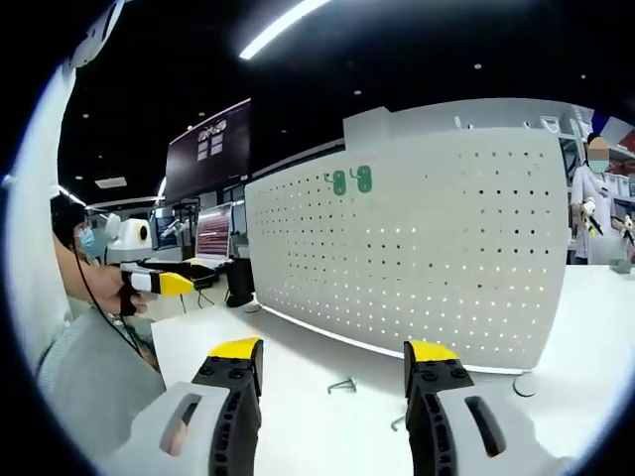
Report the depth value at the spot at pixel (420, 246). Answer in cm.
28.7 cm
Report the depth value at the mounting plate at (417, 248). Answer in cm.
29.0 cm
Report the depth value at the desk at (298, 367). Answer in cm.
32.8 cm
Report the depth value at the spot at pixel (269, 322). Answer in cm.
50.5 cm
